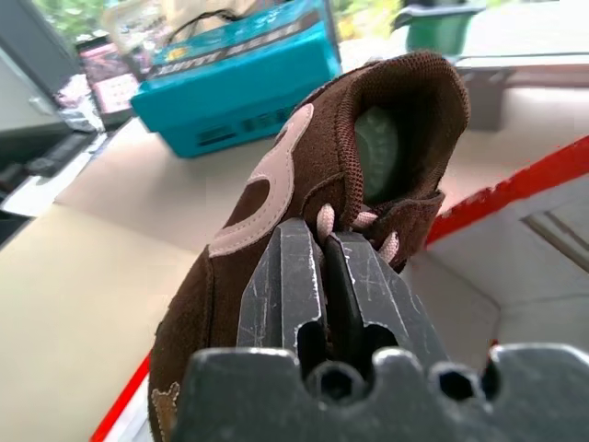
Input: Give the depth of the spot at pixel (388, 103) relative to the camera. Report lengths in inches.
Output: 4.5
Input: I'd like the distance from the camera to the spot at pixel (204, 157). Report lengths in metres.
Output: 0.434
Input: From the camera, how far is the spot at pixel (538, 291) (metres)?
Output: 0.177
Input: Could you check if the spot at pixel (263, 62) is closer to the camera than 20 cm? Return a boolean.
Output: false
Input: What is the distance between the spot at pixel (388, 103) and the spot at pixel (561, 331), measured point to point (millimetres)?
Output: 143
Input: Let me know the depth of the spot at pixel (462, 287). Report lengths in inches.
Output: 7.8
